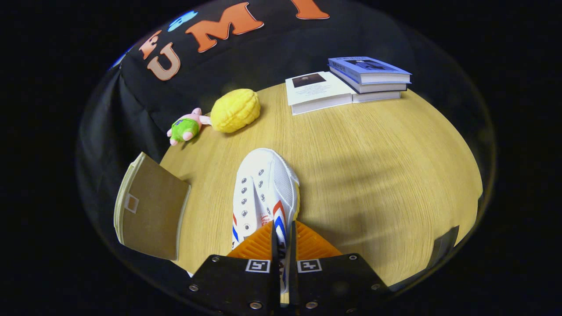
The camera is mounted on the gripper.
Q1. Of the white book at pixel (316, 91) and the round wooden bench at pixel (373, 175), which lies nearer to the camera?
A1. The round wooden bench.

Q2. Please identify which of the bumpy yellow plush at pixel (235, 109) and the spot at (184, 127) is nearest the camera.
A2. The bumpy yellow plush at pixel (235, 109).

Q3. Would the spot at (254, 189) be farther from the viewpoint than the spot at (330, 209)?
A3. No.

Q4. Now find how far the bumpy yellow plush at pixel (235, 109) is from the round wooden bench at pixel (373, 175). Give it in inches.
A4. Approximately 14.0 in.

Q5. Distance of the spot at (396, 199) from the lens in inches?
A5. Approximately 6.2 in.

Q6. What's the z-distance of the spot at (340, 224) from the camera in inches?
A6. Approximately 6.8 in.

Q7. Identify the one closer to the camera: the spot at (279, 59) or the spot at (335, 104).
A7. The spot at (335, 104).

